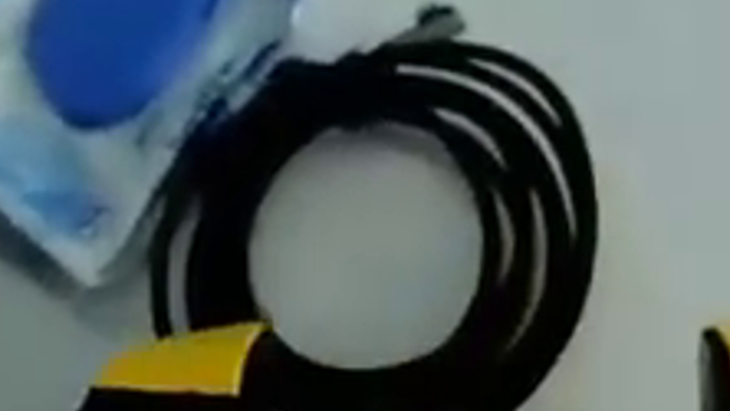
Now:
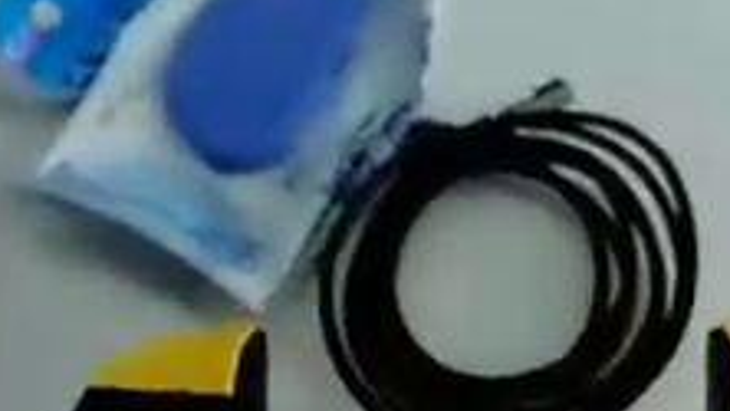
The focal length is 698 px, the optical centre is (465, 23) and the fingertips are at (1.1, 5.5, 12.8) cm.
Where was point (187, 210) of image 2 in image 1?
[33, 173]
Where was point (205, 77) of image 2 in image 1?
[68, 25]
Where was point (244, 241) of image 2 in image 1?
[90, 206]
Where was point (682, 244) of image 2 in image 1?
[581, 199]
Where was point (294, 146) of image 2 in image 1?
[152, 96]
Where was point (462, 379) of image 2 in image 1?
[332, 374]
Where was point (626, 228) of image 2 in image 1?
[520, 181]
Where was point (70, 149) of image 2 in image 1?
out of view
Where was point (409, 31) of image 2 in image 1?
out of view
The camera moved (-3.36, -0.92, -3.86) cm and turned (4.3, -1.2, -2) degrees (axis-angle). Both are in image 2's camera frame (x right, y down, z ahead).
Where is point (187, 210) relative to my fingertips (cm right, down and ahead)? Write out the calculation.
Same point in image 1: (33, 173)
Lens distortion: too large to triangulate
Depth ≈ 21.5 cm
Right of the camera ≈ -9.3 cm
Down from the camera ≈ 6.3 cm
From the fingertips = (right, down, depth) − fingertips = (-9.3, 6.3, 21.5) − (1.1, 5.5, 12.8) = (-10.4, 0.8, 8.7) cm
Would the fingertips close on that exact spot? no
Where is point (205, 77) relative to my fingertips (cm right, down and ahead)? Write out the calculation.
Same point in image 1: (68, 25)
Lens distortion: too large to triangulate
Depth ≈ 25.9 cm
Right of the camera ≈ -10.2 cm
Down from the camera ≈ 2.1 cm
From the fingertips = (right, down, depth) − fingertips = (-10.2, 2.1, 25.9) − (1.1, 5.5, 12.8) = (-11.3, -3.4, 13.1) cm
Would the fingertips close on that exact spot? no
